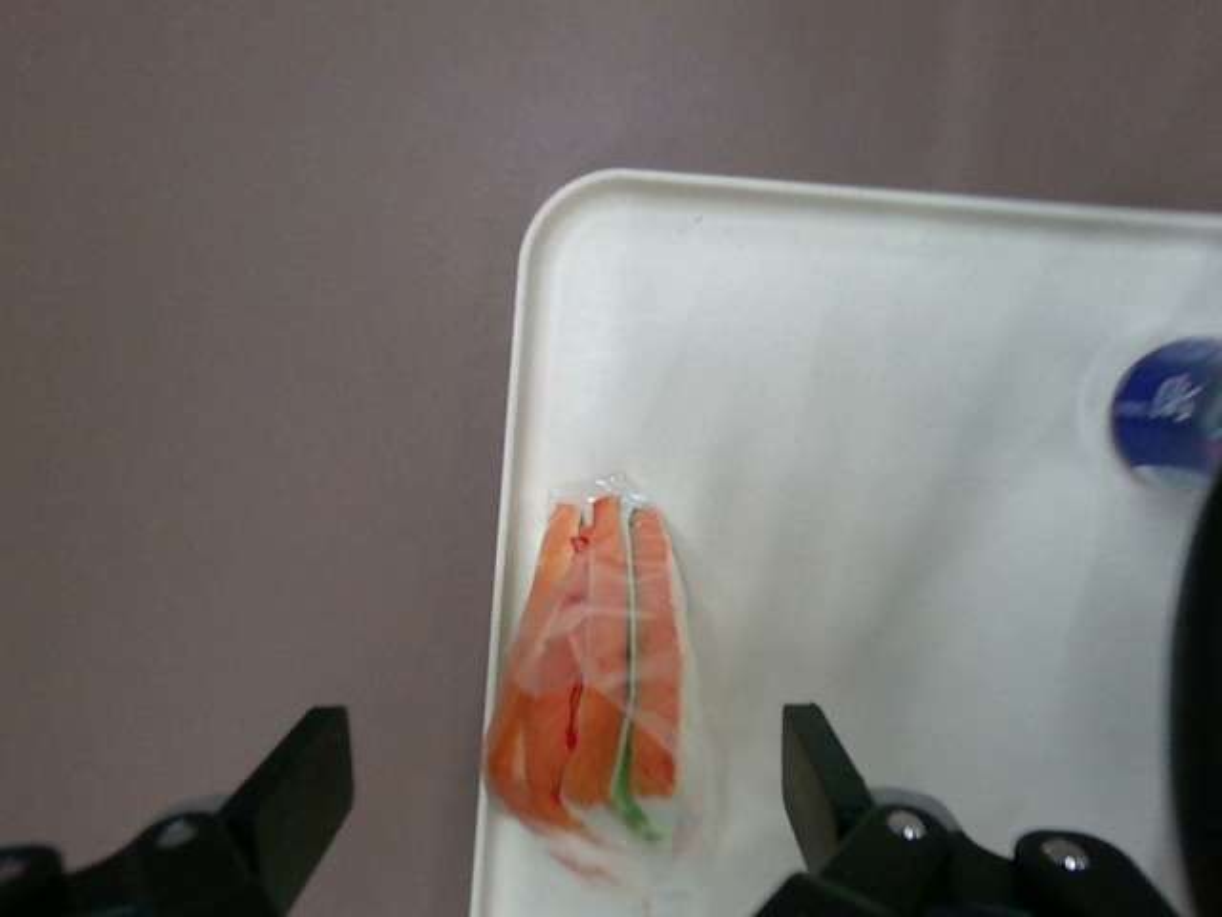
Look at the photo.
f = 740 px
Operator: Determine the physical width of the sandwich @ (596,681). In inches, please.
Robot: Approx. 2.1 in
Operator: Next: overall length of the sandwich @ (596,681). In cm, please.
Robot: Approx. 11.9 cm
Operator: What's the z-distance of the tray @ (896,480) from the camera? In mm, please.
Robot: Approx. 254 mm
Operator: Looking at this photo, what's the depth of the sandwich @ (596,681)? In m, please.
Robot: Approx. 0.205 m
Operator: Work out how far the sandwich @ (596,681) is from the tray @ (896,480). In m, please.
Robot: Approx. 0.126 m
